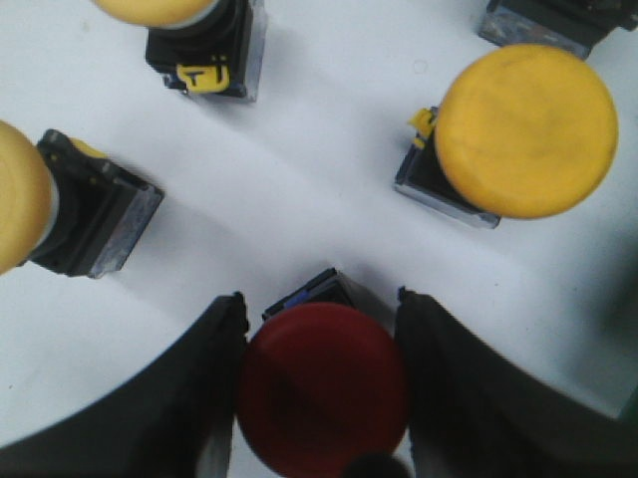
The direct distance between the surface at (412, 342) and the surface at (114, 49) works out to 15.5 centimeters.
From the lens, the surface at (499, 158) is about 10.6 centimeters away.
The actual distance between the surface at (295, 377) and the surface at (102, 324) is close to 10.9 centimeters.
Seen from the camera, the surface at (102, 324) lies at a depth of 18.1 centimeters.
